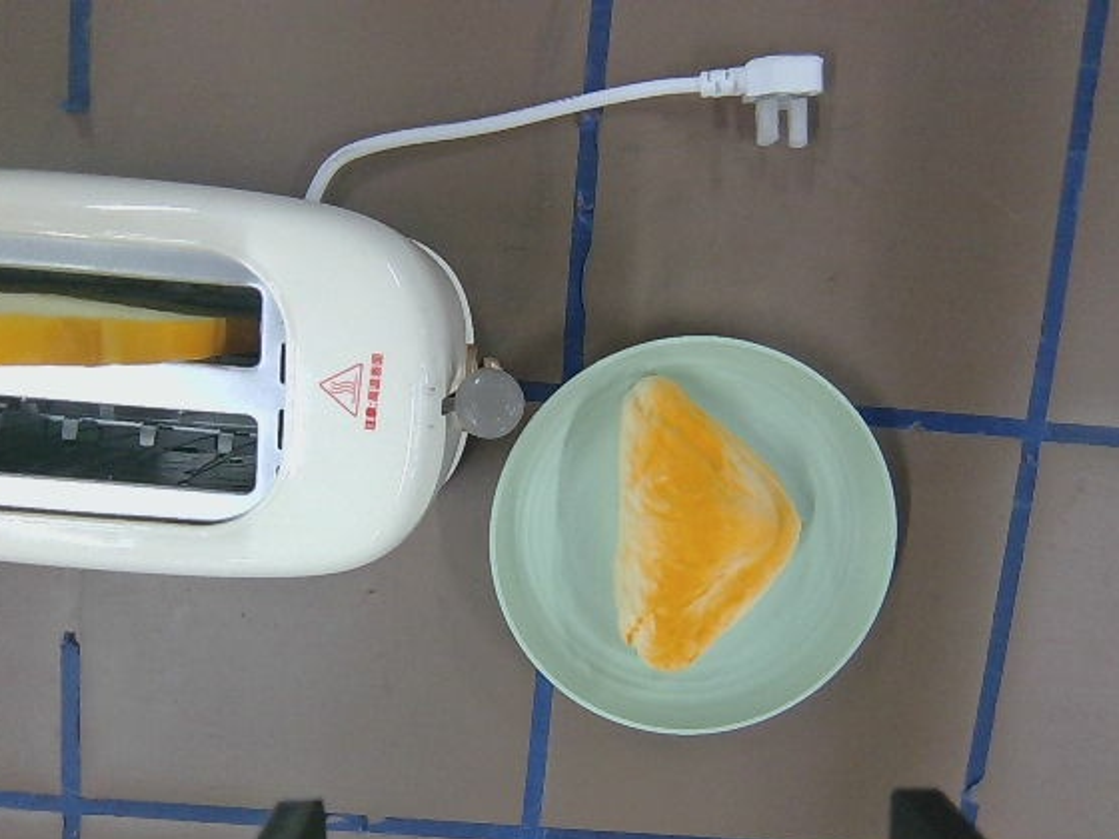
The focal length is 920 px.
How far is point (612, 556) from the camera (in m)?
0.471
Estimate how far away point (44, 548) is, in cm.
31.6
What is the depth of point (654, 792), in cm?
50.0
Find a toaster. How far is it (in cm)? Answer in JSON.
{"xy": [286, 450], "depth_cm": 30.8}
